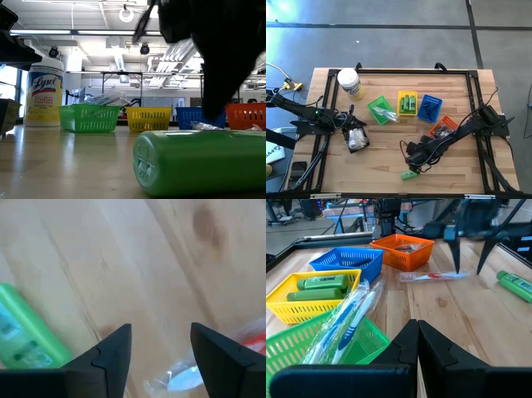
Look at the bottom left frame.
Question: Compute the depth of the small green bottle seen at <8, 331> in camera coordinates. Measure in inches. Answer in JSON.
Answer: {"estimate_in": 5.0}

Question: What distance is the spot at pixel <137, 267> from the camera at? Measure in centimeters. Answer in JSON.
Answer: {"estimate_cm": 13.7}

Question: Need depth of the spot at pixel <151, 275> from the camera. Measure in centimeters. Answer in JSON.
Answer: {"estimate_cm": 13.7}

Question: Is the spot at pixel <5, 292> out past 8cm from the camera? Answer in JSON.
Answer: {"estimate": true}

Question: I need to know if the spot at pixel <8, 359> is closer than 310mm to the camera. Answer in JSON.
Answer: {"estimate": true}

